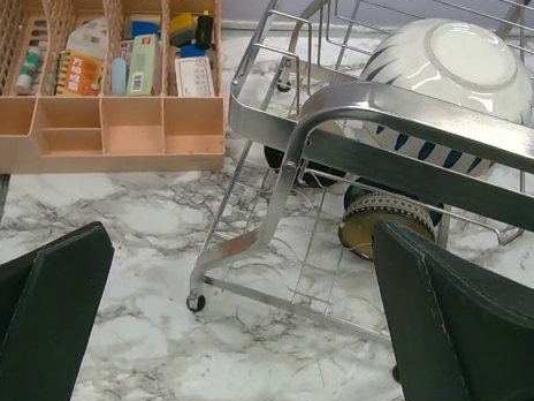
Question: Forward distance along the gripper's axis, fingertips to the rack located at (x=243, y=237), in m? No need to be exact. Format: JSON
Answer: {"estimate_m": 0.12}

